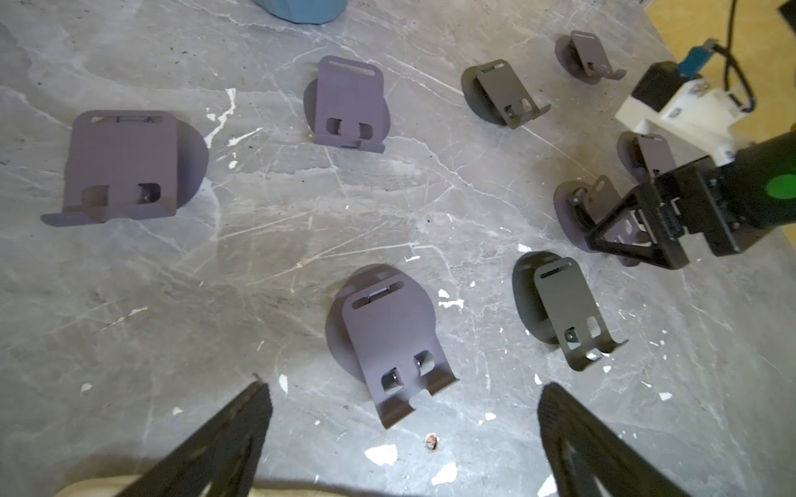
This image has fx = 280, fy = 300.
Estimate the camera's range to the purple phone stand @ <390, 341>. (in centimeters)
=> approximately 19.6 centimeters
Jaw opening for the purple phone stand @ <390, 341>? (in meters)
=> approximately 0.082 meters
